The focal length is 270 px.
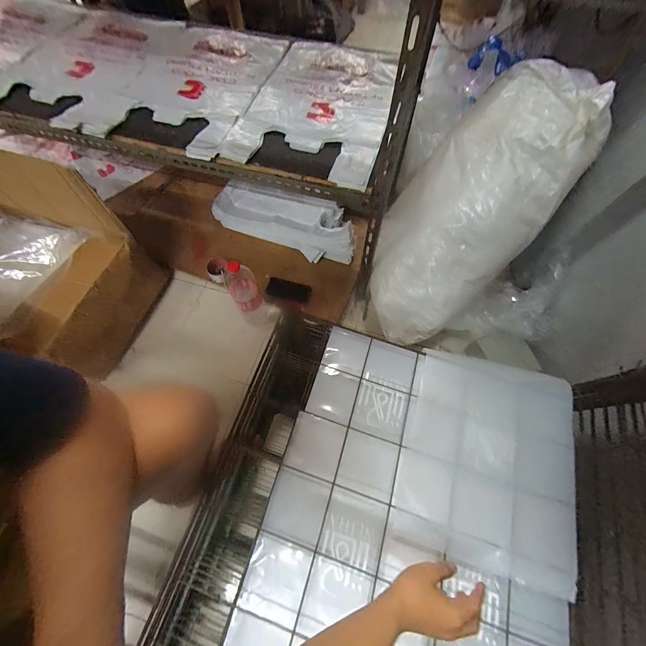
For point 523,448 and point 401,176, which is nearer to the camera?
point 523,448

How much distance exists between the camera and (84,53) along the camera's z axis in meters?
0.786

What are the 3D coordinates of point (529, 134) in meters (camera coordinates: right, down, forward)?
(0.469, -0.430, 0.621)

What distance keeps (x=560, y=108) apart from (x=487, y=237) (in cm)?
28.1

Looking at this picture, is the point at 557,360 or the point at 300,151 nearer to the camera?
the point at 300,151

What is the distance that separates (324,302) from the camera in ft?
3.357

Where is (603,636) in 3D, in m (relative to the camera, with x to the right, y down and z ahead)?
(0.410, 0.459, 0.399)

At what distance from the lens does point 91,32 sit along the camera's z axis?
0.807 metres

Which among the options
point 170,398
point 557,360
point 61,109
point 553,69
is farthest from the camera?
point 557,360

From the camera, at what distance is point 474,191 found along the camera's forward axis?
662 mm

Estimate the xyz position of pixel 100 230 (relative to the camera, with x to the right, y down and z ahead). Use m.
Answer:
(-0.753, -0.313, 0.922)

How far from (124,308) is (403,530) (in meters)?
0.973

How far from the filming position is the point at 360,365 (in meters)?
0.587

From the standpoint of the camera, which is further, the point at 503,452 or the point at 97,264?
the point at 97,264

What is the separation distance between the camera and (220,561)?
0.598 meters

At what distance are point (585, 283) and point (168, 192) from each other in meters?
1.526

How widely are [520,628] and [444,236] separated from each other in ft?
2.525

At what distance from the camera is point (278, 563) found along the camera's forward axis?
46.0 cm

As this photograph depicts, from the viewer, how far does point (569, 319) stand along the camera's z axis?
2.724 feet

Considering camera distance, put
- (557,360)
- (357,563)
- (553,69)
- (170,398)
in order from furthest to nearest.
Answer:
(557,360) → (553,69) → (357,563) → (170,398)

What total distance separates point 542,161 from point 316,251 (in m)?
0.675

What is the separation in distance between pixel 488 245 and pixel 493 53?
1490mm

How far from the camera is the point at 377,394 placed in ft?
1.879
